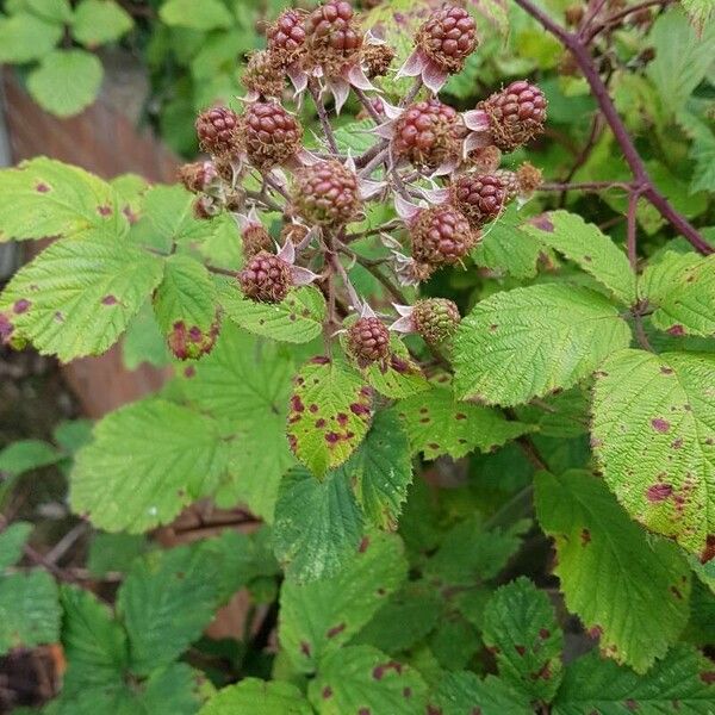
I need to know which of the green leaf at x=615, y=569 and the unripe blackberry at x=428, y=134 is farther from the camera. The green leaf is the more distant one.
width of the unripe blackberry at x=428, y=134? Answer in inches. I'd put it at 0.6 in.
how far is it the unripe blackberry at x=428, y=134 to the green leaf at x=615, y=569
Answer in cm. About 14.2 cm, straight-line.
